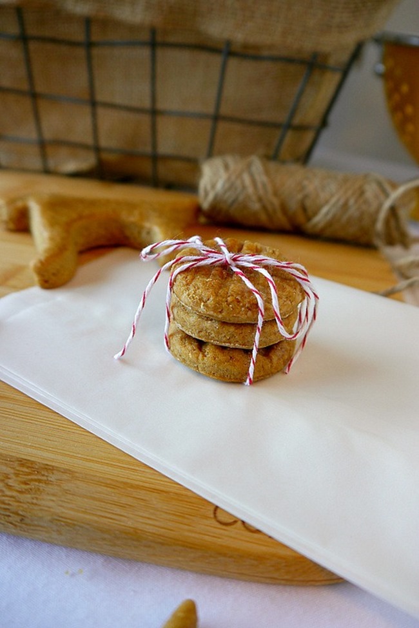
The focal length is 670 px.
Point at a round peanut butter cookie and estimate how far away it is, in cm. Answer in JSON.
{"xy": [232, 288], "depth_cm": 24.9}
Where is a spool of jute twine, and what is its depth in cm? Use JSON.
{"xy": [305, 199], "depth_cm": 39.2}
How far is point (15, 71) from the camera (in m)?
0.421
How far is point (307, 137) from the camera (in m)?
0.462
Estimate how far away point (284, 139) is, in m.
0.448
